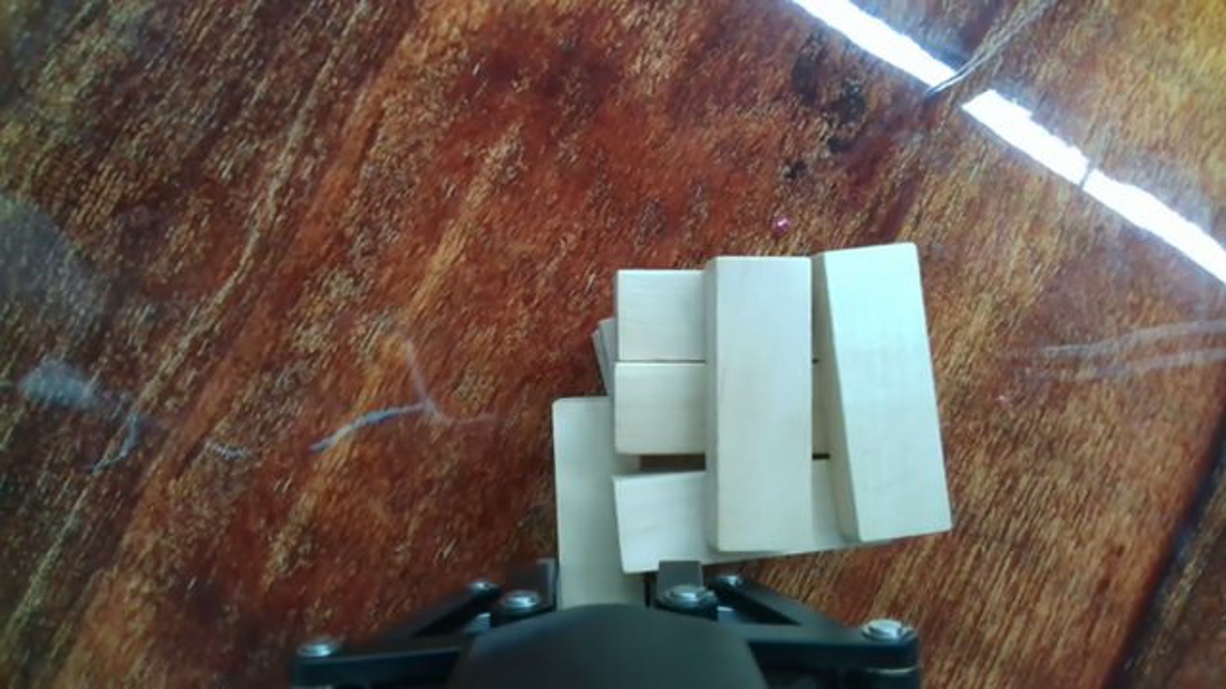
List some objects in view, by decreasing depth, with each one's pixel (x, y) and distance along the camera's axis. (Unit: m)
1. wooden block: [590, 573], 0.244 m
2. wooden block: [820, 443], 0.234 m
3. wooden block: [659, 316], 0.234 m
4. wooden block: [659, 408], 0.233 m
5. wooden block: [659, 517], 0.232 m
6. wooden block: [876, 387], 0.224 m
7. wooden block: [759, 309], 0.224 m

